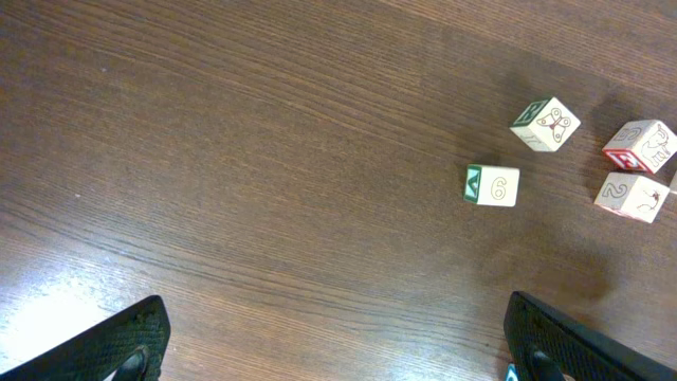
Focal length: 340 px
Relative to my fingertips, how far to the side is the pale block at <630, 196>?
=> 233 millimeters right to line up with the pale block at <630, 196>.
The green-faced cube at <544, 126> is on the left or the right of the end effector?
=> Right, as far as I can tell.
